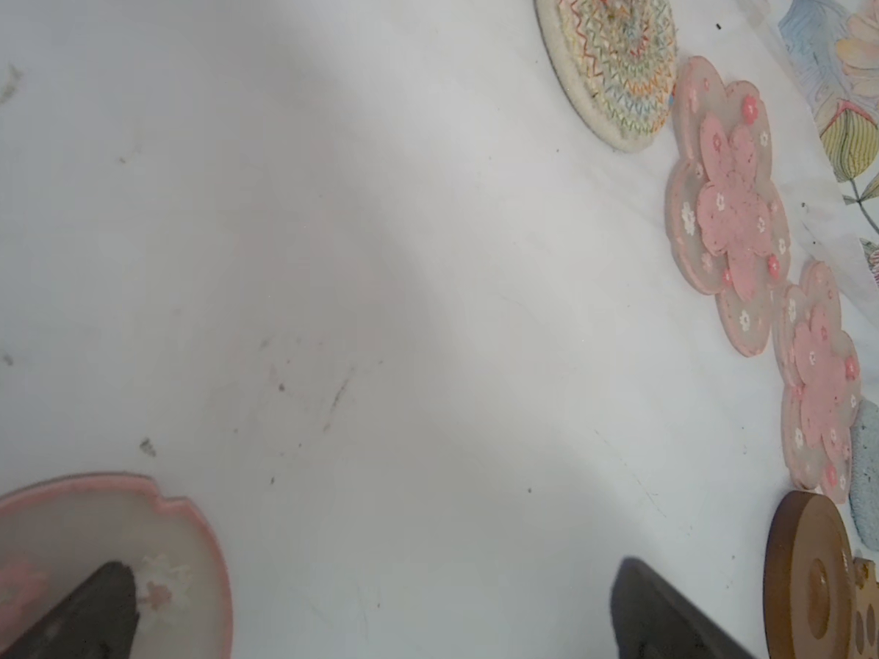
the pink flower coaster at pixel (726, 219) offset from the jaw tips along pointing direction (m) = 0.201
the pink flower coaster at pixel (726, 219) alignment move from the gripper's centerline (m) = 0.198 to the right and 0.007 up
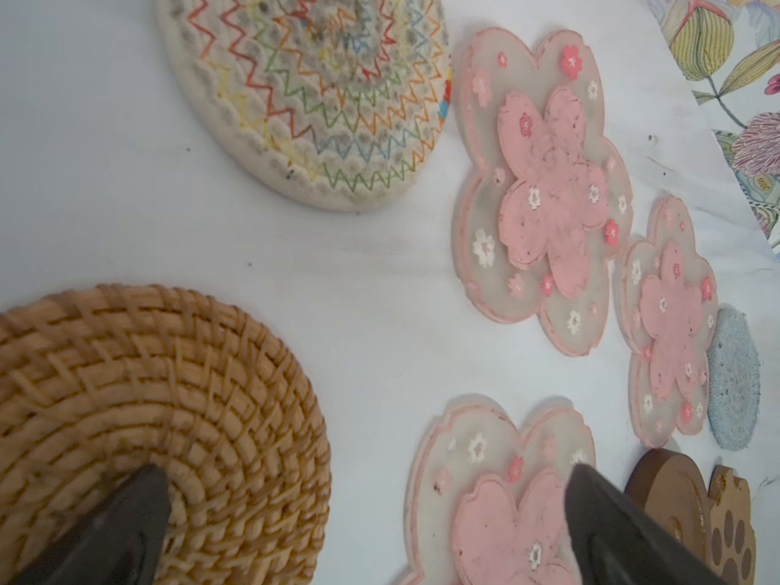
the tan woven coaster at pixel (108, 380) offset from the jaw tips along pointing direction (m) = 0.010
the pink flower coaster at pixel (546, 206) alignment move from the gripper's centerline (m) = 0.089 to the right and 0.018 up
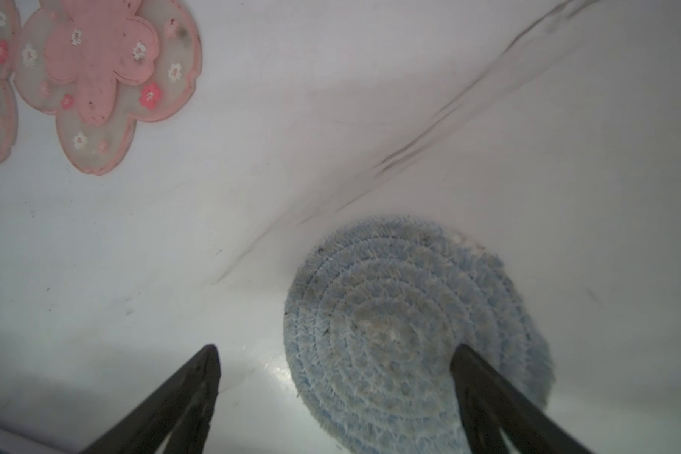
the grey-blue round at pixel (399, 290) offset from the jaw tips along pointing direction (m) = 0.023
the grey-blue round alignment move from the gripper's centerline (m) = 0.030 to the right and 0.010 up
